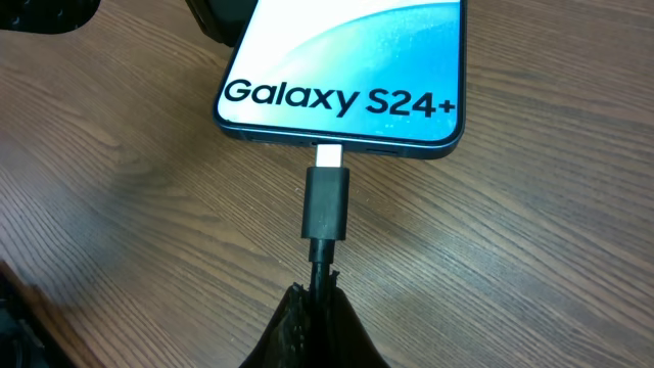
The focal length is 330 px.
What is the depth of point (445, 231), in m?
0.291
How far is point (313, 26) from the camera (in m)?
0.109
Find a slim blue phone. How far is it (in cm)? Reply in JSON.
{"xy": [345, 72], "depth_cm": 10.1}
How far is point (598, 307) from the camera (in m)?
0.247
